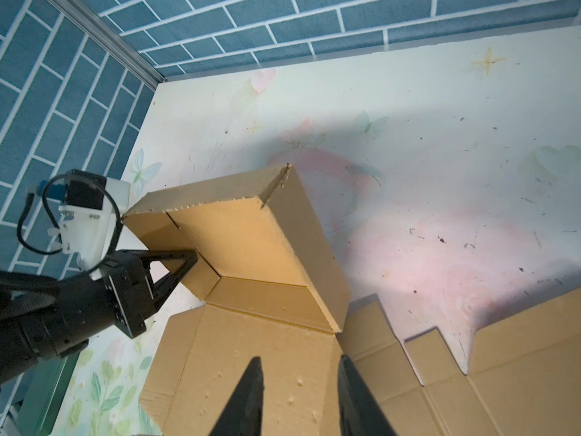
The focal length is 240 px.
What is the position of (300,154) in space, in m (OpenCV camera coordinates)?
(0.017, -0.088, 0.375)

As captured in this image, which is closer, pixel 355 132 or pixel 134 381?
pixel 355 132

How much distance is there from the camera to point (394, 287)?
0.267 meters

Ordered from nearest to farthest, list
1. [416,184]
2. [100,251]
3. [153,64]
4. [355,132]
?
1. [100,251]
2. [416,184]
3. [355,132]
4. [153,64]

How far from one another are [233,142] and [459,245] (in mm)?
372

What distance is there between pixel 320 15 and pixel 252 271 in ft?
1.229

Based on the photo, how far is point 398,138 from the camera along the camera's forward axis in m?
0.317

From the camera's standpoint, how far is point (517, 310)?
0.715ft

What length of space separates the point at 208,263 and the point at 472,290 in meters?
0.304

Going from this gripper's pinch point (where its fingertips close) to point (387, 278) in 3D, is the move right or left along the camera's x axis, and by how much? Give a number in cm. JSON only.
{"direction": "right", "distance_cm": 10.9}

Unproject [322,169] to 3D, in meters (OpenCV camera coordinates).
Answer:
(0.047, -0.063, 0.351)

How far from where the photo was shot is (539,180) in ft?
0.791

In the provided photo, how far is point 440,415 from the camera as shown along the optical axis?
0.217m

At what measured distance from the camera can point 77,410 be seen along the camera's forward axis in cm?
41.9

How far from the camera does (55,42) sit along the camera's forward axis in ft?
1.648

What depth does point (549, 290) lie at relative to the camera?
21.3cm

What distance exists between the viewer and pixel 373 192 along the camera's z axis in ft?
1.015

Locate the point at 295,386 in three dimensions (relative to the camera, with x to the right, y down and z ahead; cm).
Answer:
(0.5, 13.3, 20.2)

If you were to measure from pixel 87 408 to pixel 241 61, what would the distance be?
0.665 metres

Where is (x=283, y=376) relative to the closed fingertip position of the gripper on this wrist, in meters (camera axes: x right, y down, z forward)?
(-0.007, 0.077, 0.119)

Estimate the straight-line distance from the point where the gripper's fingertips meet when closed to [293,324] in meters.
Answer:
0.152

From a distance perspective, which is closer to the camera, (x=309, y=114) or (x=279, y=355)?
(x=279, y=355)

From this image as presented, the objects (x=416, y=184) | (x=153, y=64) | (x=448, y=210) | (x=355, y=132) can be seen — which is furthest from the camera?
(x=153, y=64)

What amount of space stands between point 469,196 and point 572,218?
0.083m

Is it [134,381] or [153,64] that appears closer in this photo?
[134,381]

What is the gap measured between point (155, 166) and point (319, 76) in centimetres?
37.1

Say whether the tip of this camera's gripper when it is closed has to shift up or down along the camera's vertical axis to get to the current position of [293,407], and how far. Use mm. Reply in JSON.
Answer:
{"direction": "down", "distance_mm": 90}
